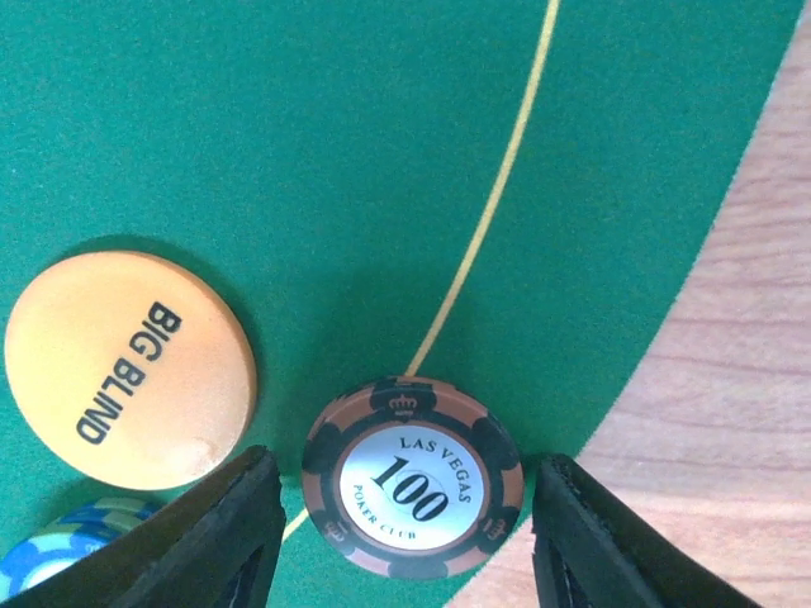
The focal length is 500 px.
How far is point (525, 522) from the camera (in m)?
0.103
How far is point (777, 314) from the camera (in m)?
0.087
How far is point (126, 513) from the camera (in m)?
0.102
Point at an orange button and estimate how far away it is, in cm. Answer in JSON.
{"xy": [131, 367], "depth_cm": 9.3}
